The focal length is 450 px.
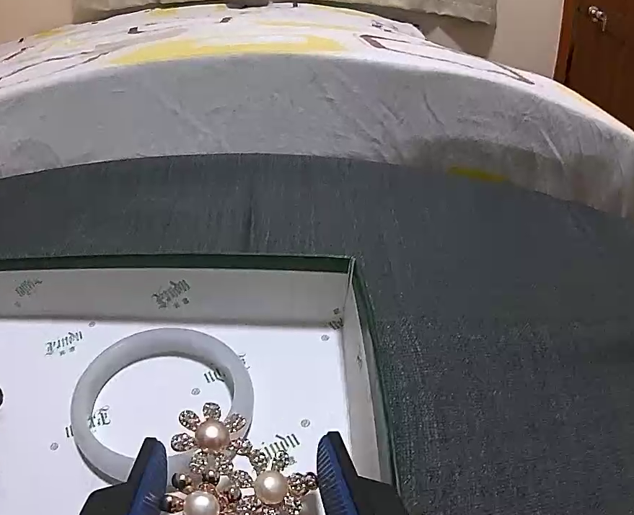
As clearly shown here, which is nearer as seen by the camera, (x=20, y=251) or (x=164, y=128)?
(x=20, y=251)

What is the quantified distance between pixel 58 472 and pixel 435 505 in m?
0.133

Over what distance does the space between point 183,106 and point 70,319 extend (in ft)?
0.864

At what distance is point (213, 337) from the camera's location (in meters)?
0.168

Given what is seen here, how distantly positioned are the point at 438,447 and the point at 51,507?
0.141 meters

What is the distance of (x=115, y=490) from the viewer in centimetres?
8.0

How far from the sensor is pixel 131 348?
0.535ft

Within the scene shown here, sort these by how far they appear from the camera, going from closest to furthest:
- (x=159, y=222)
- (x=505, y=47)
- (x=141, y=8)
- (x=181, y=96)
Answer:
1. (x=159, y=222)
2. (x=181, y=96)
3. (x=141, y=8)
4. (x=505, y=47)

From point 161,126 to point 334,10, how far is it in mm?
1220

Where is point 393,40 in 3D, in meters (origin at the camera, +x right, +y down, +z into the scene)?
(0.126, -0.335, 0.616)

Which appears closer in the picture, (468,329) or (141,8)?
(468,329)

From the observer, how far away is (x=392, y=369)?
0.590ft

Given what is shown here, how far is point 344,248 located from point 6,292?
0.190 meters

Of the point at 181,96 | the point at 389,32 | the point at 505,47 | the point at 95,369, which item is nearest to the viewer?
the point at 95,369

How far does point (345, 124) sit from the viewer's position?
39.7 centimetres

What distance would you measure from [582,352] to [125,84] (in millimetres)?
418

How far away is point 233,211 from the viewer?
1.008 ft

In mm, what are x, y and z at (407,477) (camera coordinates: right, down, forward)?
(34, 74, 137)

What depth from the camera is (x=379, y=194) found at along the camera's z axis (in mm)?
338

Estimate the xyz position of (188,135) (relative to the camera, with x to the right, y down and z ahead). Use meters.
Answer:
(-0.115, -0.117, 0.392)

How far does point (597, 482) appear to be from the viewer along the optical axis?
136 mm

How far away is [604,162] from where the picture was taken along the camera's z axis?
16.31 inches

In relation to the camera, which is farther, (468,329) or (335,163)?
(335,163)
